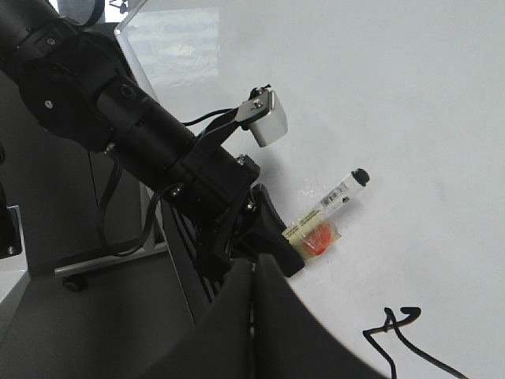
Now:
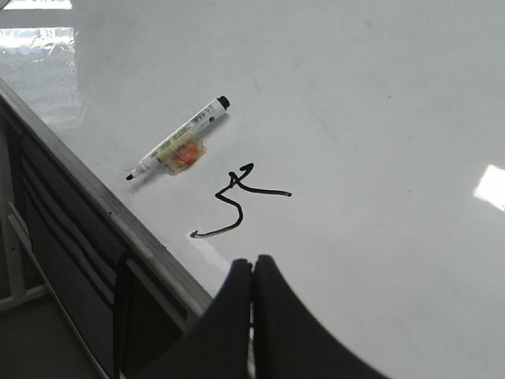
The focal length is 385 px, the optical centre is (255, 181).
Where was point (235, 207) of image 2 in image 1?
[388, 363]
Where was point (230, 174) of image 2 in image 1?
[385, 310]
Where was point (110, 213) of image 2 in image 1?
hidden
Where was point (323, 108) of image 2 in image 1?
out of view
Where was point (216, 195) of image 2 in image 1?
[364, 333]
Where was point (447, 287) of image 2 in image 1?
out of view
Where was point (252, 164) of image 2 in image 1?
[418, 309]
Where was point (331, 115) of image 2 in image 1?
out of view
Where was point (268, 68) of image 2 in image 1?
[462, 166]
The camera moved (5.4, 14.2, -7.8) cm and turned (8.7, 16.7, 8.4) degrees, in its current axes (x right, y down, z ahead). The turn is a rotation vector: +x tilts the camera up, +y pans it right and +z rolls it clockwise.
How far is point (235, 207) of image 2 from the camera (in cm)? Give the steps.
Same point in image 1: (388, 363)
Lens distortion: small
Corrected for the turn = (388, 363) rotated by (-8.7, -16.7, -8.4) degrees = (306, 411)
Disparity in y = 411 − 207 = 204 px
Pixels from centre = 411 − 181 = 230 px
Depth = (focal length × move down − pixels from centre × move ahead) / disparity = (385 × 14.2 − 230 × (-7.8)) / 204 = (5467 − (-1794)) / 204 = 7261 / 204 = 35.6 cm
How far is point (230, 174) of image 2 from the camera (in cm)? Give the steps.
Same point in image 1: (385, 310)
Lens distortion: small
Corrected for the turn = (385, 310) rotated by (-8.7, -16.7, -8.4) degrees = (294, 356)
Disparity in y = 356 − 174 = 182 px
Pixels from centre = 356 − 181 = 175 px
Depth = (focal length × move down − pixels from centre × move ahead) / disparity = (385 × 14.2 − 175 × (-7.8)) / 182 = (5467 − (-1365)) / 182 = 6832 / 182 = 37.5 cm
